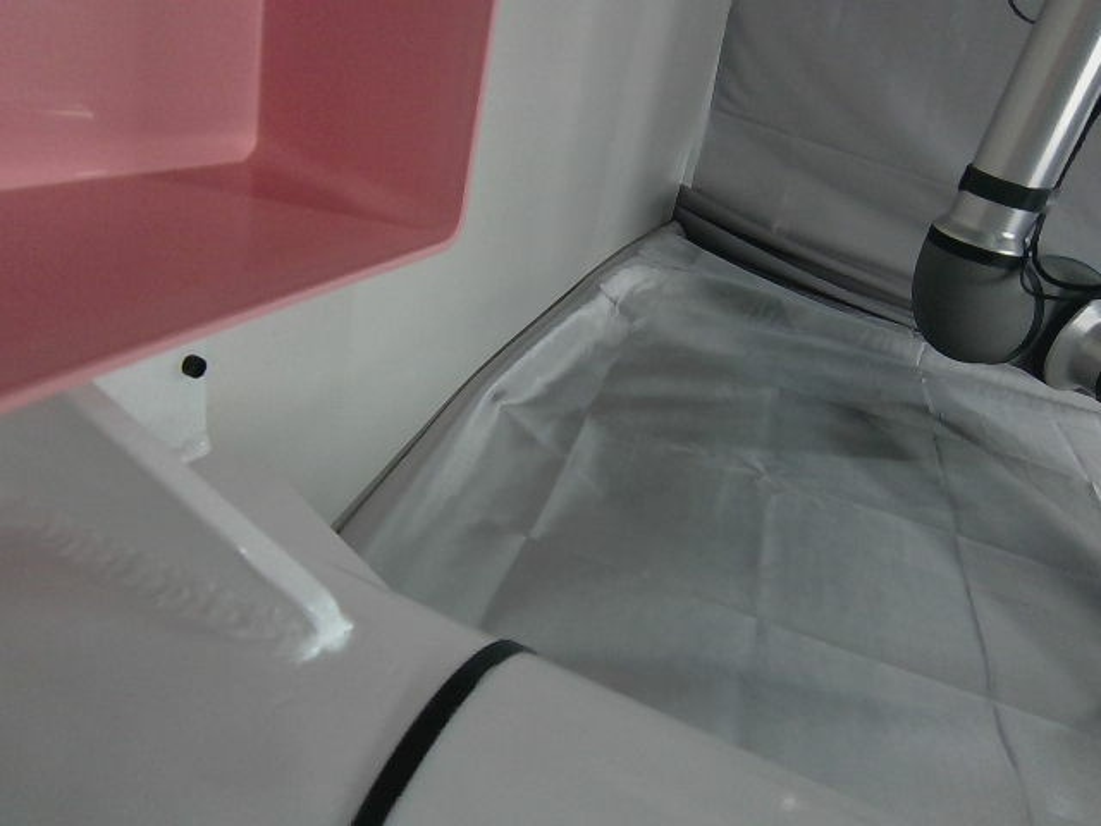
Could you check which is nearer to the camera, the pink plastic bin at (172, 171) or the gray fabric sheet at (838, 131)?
the pink plastic bin
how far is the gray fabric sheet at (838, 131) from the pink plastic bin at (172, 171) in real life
approx. 113.3 centimetres
